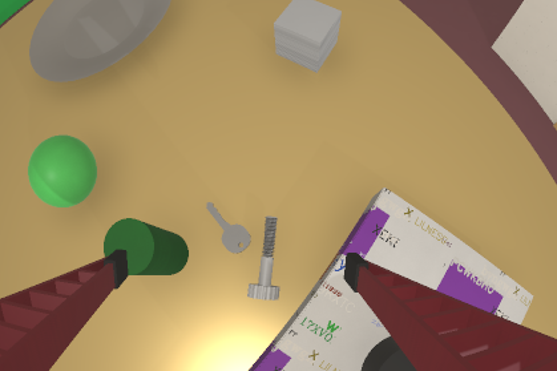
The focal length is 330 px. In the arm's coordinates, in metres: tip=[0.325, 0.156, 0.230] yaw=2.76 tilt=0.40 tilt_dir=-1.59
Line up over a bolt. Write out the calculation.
Bolt: pixel (266, 266)
Going straight down, the gripper lands at: (260, 268)
Offset right in the picture ≈ 0.006 m
Offset up in the picture ≈ 0.001 m
Picture right, in the arm's axes = (cos(yaw), sin(yaw)) = (cos(2.76), sin(2.76)) = (-0.928, 0.372)
Picture up, in the arm's axes = (-sin(yaw), cos(yaw)) = (-0.372, -0.928)
Move = offset right × picture right + offset up × picture up = 0.006 × (-0.928, 0.372) + 0.001 × (-0.372, -0.928) = (-0.006, 0.001) m
New position = tip + move = (0.325, 0.156) + (-0.006, 0.001) = (0.319, 0.157) m
Length of the move = √((-0.006)² + 0.001²) = 0.006 m
Lined up already (within 0.02 m)? 0.006 < 0.02, so yes
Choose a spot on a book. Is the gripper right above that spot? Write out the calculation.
Book: pixel (325, 354)
Going straight down, the gripper lands at: (260, 268)
Offset right in the picture ≈ 0.049 m
Offset up in the picture ≈ -0.062 m
Picture right, in the arm's axes = (cos(yaw), sin(yaw)) = (cos(2.76), sin(2.76)) = (-0.928, 0.372)
Picture up, in the arm's axes = (-sin(yaw), cos(yaw)) = (-0.372, -0.928)
Move = offset right × picture right + offset up × picture up = 0.049 × (-0.928, 0.372) + (-0.062) × (-0.372, -0.928) = (-0.022, 0.076) m
New position = tip + move = (0.325, 0.156) + (-0.022, 0.076) = (0.303, 0.232) m
Length of the move = √((-0.022)² + 0.076²) = 0.079 m
Lined up (within 0.02 m)? 0.079 ≥ 0.02, so no
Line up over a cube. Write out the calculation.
Cube: pixel (307, 32)
Going straight down, the gripper lands at: (260, 268)
Offset right in the picture ≈ 0.046 m
Offset up in the picture ≈ 0.191 m
Picture right, in the arm's axes = (cos(yaw), sin(yaw)) = (cos(2.76), sin(2.76)) = (-0.928, 0.372)
Picture up, in the arm's axes = (-sin(yaw), cos(yaw)) = (-0.372, -0.928)
Move = offset right × picture right + offset up × picture up = 0.046 × (-0.928, 0.372) + 0.191 × (-0.372, -0.928) = (-0.114, -0.160) m
New position = tip + move = (0.325, 0.156) + (-0.114, -0.160) = (0.211, -0.004) m
Length of the move = √((-0.114)² + (-0.160)²) = 0.196 m
Lined up already (within 0.02 m)? 0.196 ≥ 0.02, so no
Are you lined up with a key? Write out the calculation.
Key: pixel (230, 232)
Going straight down, the gripper lands at: (260, 268)
Offset right in the picture ≈ -0.024 m
Offset up in the picture ≈ 0.029 m
Picture right, in the arm's axes = (cos(yaw), sin(yaw)) = (cos(2.76), sin(2.76)) = (-0.928, 0.372)
Picture up, in the arm's axes = (-sin(yaw), cos(yaw)) = (-0.372, -0.928)
Move = offset right × picture right + offset up × picture up = -0.024 × (-0.928, 0.372) + 0.029 × (-0.372, -0.928) = (0.011, -0.036) m
New position = tip + move = (0.325, 0.156) + (0.011, -0.036) = (0.336, 0.120) m
Length of the move = √(0.011² + (-0.036)²) = 0.038 m
Lined up (within 0.02 m)? 0.038 ≥ 0.02, so no
